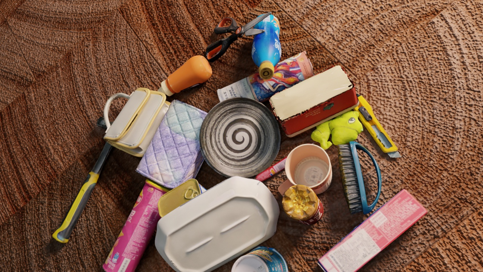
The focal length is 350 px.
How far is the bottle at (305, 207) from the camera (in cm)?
62.7
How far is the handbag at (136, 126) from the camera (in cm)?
85.8
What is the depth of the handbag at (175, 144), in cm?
80.3
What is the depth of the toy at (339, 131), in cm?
72.3
